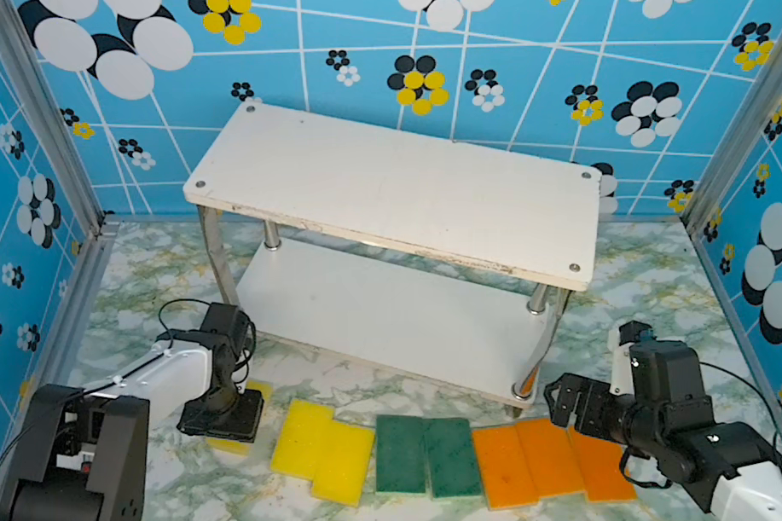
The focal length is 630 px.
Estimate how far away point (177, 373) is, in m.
0.623
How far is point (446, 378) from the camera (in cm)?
93.4
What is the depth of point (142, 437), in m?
0.508
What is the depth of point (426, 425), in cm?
93.7
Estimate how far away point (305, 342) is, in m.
0.966
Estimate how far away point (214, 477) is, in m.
0.910
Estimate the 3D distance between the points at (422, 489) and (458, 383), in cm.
16.0
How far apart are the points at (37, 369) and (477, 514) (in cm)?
76.2
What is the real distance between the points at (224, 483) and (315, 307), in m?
0.300
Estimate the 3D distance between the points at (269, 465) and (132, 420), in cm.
44.1
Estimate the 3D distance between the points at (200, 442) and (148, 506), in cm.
11.4
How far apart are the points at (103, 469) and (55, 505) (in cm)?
4.3
